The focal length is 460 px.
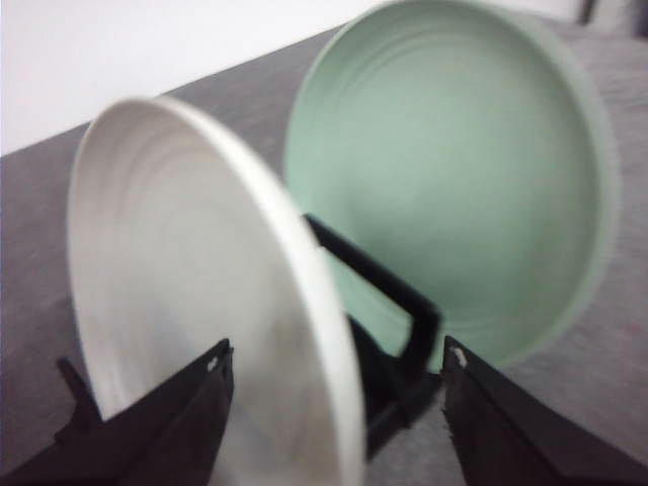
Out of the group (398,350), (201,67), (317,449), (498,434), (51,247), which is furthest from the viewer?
(201,67)

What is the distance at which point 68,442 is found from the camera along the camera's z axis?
0.077 meters

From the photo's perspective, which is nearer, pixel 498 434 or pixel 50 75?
pixel 498 434

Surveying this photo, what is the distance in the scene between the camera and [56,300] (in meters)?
0.341

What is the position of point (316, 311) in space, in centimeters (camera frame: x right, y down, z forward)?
(-0.6, 1.9, 12.3)

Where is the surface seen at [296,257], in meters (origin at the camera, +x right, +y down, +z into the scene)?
(-0.011, 0.004, 0.123)

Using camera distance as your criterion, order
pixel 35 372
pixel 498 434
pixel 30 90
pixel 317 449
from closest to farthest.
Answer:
pixel 498 434 < pixel 317 449 < pixel 35 372 < pixel 30 90

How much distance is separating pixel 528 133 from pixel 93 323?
24.7cm

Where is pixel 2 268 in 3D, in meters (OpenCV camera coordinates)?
(-0.266, 0.021, 0.367)

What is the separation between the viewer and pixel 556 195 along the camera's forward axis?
21.8 cm

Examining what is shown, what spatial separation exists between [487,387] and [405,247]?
0.632 ft

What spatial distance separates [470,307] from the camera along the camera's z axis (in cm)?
25.5

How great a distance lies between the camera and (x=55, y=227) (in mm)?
400

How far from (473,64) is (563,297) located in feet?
0.409

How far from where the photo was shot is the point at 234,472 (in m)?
0.196

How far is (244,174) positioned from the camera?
0.129 m

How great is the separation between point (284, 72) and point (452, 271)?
434mm

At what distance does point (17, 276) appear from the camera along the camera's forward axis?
360 millimetres

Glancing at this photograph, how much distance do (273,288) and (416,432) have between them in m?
0.148

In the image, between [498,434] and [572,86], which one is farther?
[572,86]

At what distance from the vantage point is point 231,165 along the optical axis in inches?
5.23

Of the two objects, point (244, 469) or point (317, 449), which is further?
point (244, 469)

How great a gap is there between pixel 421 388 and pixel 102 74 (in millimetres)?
479
